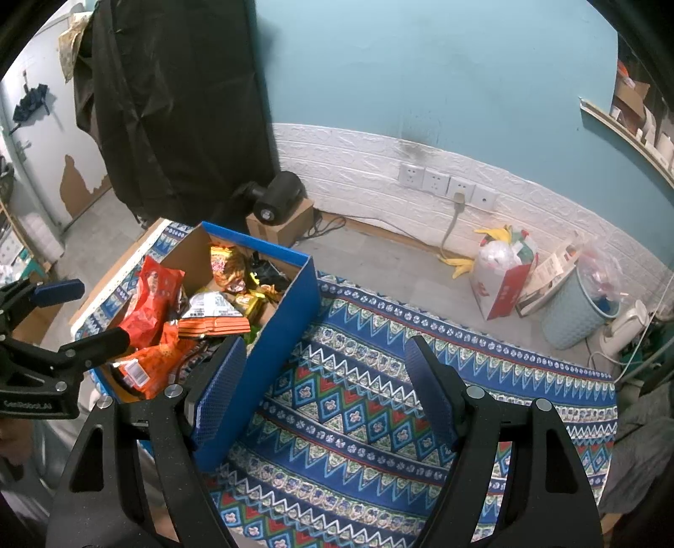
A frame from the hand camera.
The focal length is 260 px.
**Tell me the distance from the viewpoint to point (403,194). Use a full sentence.**
The photo places point (403,194) at a depth of 853mm.

**i need the depth for the patterned cloth located at (358,401)
Use a full sentence.**
The distance from the camera to the patterned cloth located at (358,401) comes out to 312mm.

**How far away from the viewer does point (451,380) sit? Use a full sentence.**
The photo places point (451,380) at a depth of 74mm.

**distance from the patterned cloth located at (358,401) to point (431,138)? Use a full sentence.**
Measured point to point, the patterned cloth located at (358,401) and point (431,138) are 721mm apart.

**Let me know the depth of point (299,473). Use a full sentence.**
Measured from the camera, point (299,473) is 248mm away.

**How far off is point (339,445) from whoever took this picture? Use a full sentence.**
The estimated depth of point (339,445) from the camera is 275mm.

**Point (431,138) or point (508,362): which one is farther away from the camera? Use a full sentence.**
In terms of distance to the camera, between point (431,138) and point (508,362) the larger belongs to point (431,138).

**Can you estimate how far point (442,164) is from point (451,380)? Use a full sentence.**
Point (442,164) lies at a distance from point (451,380) of about 793mm.

